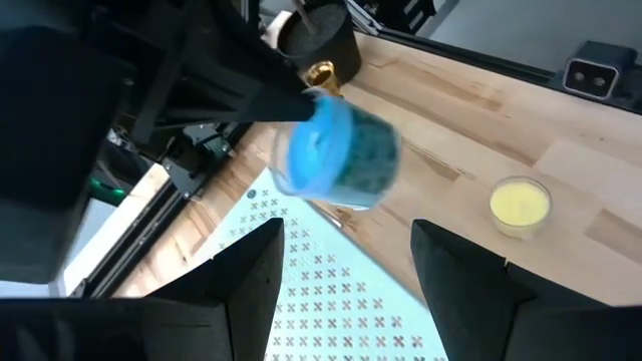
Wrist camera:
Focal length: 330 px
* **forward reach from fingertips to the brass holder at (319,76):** 10.4 inches.
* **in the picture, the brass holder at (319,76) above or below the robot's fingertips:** Above.
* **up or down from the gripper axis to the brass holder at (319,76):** Up.
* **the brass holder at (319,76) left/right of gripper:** Left.
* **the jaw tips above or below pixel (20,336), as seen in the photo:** Above.
